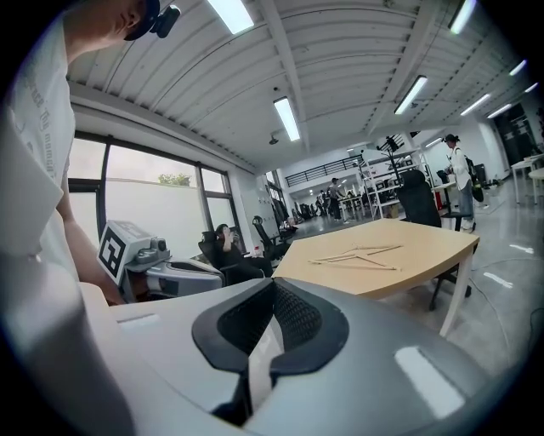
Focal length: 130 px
nearer to lens (the spot at pixel (202, 219) / the spot at pixel (291, 163))	spot at pixel (202, 219)
lens-to-spot at pixel (361, 109) distance (feet)	6.8
d(the spot at pixel (319, 127), the spot at pixel (291, 163)) (feet)	4.5
